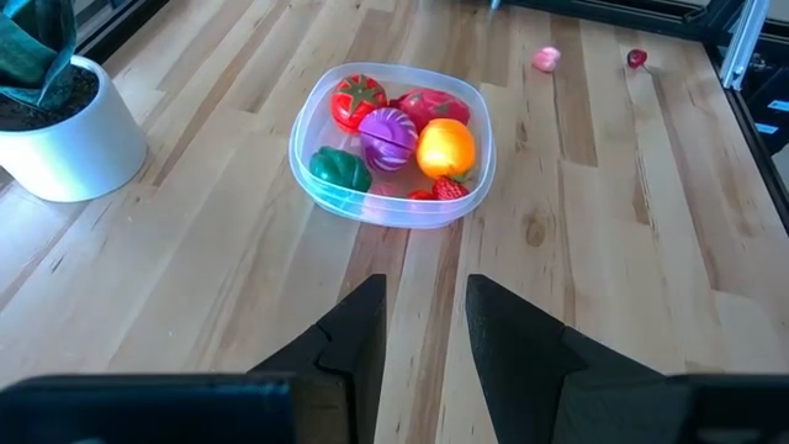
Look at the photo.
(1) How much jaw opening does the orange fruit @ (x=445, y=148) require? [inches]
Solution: 1.8 inches
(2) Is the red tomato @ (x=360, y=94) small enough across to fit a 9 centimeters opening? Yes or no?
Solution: yes
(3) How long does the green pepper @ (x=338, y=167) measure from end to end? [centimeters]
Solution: 5.1 centimeters
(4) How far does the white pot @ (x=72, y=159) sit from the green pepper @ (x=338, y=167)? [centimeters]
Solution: 19.2 centimeters
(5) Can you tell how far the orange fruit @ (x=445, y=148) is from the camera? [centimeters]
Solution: 32.7 centimeters
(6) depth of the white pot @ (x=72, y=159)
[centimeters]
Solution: 28.8 centimeters
